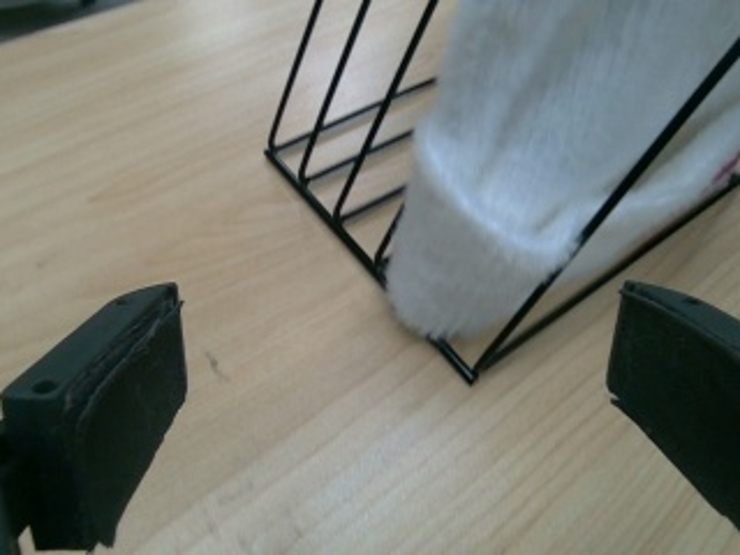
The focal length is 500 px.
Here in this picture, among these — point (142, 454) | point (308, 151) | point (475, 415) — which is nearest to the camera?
point (142, 454)

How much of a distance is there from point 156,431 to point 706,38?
6.45 inches

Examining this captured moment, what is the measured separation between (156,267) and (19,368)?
67 millimetres

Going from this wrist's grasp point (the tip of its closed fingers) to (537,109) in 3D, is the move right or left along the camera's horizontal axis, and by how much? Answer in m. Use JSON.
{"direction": "right", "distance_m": 0.046}

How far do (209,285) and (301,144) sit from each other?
10.1 cm

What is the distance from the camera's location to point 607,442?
18.8 cm

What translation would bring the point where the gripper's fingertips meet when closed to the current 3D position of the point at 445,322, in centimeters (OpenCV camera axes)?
(2.6, 1.0, 8.5)

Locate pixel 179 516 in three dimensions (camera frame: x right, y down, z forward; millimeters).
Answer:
(-65, 81, 166)

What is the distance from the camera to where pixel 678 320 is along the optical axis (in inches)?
3.16

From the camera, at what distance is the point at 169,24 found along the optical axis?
34.9cm

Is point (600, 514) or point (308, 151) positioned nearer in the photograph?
point (600, 514)

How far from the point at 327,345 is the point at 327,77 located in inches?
7.44

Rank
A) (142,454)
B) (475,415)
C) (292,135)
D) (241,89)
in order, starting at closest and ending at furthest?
1. (142,454)
2. (475,415)
3. (292,135)
4. (241,89)

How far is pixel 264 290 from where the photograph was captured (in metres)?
0.220

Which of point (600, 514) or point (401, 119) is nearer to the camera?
point (600, 514)

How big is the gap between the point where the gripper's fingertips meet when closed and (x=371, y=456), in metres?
0.088

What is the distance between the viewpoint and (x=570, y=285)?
8.94 inches

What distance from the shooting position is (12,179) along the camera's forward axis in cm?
25.2

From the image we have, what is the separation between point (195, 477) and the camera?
17.4cm

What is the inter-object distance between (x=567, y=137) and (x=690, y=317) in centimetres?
8.8

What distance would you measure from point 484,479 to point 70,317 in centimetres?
17.9

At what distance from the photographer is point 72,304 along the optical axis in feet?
0.692

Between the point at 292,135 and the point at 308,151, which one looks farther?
the point at 292,135

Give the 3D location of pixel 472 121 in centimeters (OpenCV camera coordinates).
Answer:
(3.1, -4.8, 15.6)

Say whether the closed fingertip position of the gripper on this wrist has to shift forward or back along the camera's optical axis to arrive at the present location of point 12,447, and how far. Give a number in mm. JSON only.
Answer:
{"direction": "back", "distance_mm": 56}

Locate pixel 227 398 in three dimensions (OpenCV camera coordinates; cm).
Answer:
(-5.5, 4.7, 19.1)

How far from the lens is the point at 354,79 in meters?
0.314
